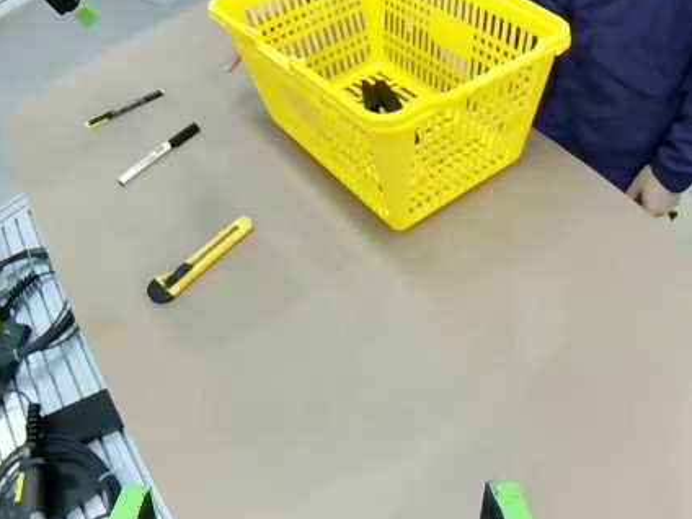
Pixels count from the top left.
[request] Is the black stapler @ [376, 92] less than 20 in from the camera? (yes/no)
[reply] no
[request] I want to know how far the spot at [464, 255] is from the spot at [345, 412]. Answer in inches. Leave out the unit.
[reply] 8.0
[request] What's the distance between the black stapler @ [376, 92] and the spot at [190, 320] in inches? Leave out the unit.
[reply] 14.2
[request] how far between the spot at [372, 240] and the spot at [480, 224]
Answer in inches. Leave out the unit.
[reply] 4.6
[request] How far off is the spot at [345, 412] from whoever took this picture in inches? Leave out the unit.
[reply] 21.2
